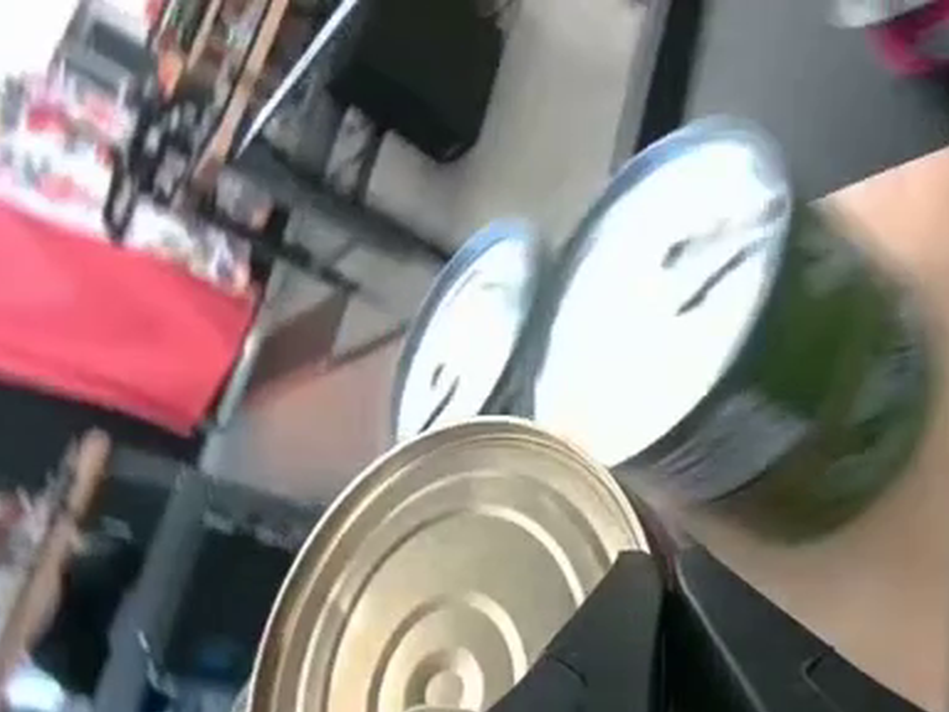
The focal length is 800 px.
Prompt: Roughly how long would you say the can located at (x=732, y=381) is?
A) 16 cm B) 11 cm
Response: B) 11 cm

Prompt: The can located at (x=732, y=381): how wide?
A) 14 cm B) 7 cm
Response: B) 7 cm

